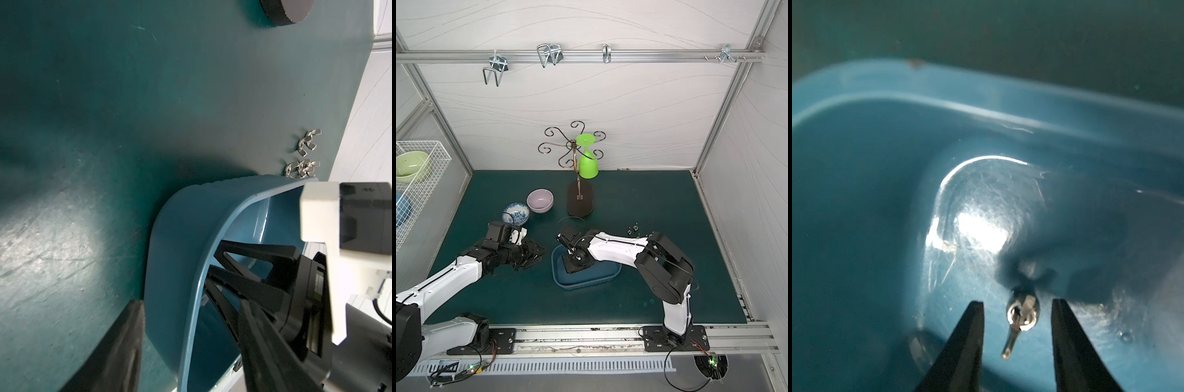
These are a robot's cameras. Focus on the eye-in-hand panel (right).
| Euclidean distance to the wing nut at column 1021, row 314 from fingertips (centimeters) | 1.9 |
